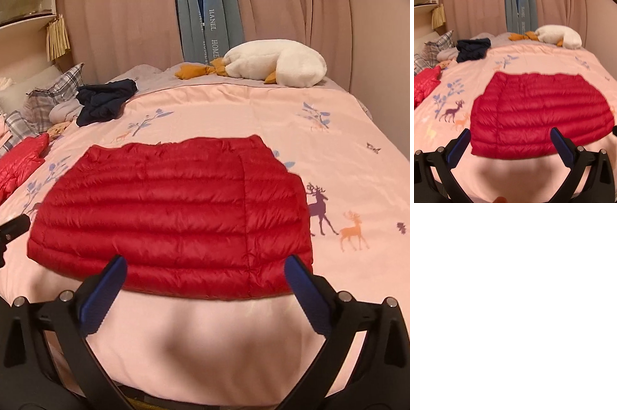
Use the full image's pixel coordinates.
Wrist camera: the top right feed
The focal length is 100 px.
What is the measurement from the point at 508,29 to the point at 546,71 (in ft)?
3.71

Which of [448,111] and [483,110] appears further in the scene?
[448,111]

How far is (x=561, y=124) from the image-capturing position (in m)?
0.18

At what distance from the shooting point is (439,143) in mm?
206

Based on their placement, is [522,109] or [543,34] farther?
[543,34]

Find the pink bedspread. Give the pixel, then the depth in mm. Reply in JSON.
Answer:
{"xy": [512, 175], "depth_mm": 164}

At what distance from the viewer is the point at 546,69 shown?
48.9cm

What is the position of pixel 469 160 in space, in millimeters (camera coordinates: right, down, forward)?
(-112, 145, 185)

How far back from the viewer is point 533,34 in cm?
80.6

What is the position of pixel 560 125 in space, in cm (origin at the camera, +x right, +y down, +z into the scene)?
(9.5, 5.0, 18.0)

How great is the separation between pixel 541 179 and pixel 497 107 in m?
0.20

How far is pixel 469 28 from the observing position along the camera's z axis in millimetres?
1029

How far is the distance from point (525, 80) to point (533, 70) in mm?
238

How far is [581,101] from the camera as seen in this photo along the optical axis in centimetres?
20.6

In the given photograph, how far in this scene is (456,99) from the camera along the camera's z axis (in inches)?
13.81

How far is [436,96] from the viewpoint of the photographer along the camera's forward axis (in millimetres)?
379

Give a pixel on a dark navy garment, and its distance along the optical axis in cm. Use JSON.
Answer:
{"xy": [472, 49], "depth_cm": 61.3}

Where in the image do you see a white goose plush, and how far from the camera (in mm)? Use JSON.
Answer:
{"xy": [557, 37], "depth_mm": 678}

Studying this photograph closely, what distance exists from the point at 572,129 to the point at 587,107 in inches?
3.10

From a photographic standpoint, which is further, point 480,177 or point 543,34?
point 543,34
